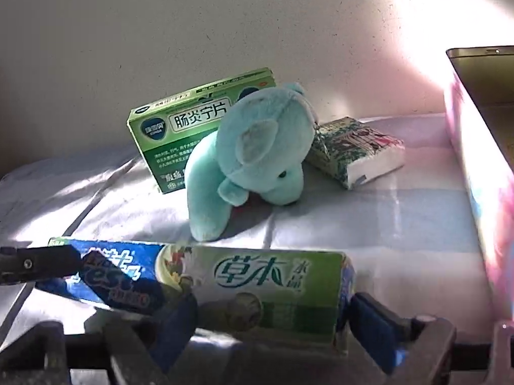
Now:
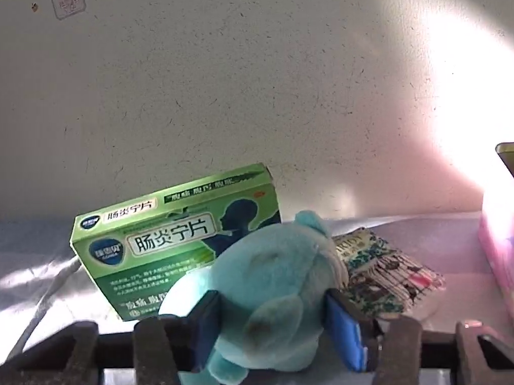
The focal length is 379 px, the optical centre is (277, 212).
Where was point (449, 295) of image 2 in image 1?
[411, 158]
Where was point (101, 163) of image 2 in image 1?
[149, 91]
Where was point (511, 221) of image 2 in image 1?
[452, 95]
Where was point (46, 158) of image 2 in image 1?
[103, 92]
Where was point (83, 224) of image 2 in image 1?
[137, 111]
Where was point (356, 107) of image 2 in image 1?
[339, 30]
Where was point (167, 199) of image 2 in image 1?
[198, 91]
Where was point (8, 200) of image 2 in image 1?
[66, 135]
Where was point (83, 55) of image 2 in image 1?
[135, 7]
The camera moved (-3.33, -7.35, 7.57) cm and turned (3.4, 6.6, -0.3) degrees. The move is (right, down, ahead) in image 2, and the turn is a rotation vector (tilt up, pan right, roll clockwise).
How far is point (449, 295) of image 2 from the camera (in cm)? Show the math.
Same point in image 1: (411, 158)
Lens distortion: too large to triangulate
Depth: about 20.9 cm
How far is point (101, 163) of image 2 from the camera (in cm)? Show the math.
Same point in image 1: (149, 91)
Lens distortion: too large to triangulate
Depth: about 31.8 cm
